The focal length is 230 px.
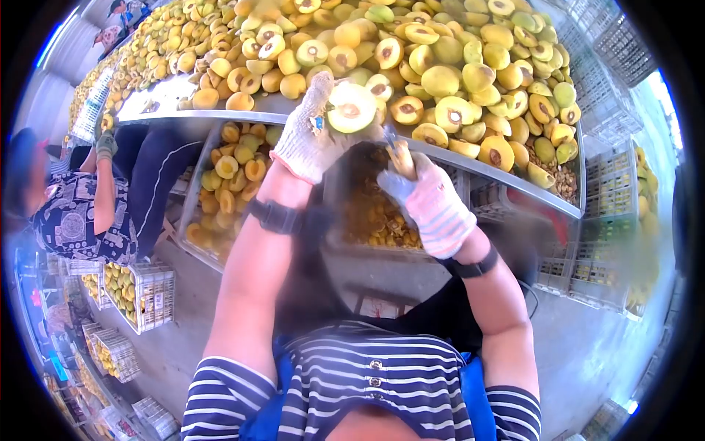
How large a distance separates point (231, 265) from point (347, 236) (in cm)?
50.2

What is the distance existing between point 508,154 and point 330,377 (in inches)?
17.53

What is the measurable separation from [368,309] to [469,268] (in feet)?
1.743

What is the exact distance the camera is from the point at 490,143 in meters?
0.333

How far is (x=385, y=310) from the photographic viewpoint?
2.438 feet

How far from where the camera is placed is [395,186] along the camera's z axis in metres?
0.259

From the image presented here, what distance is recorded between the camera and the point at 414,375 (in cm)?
20.9

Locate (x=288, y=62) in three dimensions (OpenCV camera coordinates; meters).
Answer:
(-0.123, -0.336, 0.390)

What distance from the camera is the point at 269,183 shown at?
274 mm

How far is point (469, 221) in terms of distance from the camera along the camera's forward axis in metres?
0.242

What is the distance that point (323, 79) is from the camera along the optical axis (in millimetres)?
231

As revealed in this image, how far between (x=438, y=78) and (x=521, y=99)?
0.204m

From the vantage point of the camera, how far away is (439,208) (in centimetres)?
24.2

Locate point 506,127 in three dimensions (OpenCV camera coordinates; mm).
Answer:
(319, -179, 335)

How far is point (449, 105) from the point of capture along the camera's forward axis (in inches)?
12.57

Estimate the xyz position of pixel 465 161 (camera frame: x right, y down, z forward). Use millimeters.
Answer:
(210, -99, 347)

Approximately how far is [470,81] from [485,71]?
3.6 centimetres

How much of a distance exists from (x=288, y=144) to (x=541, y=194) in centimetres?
45.9
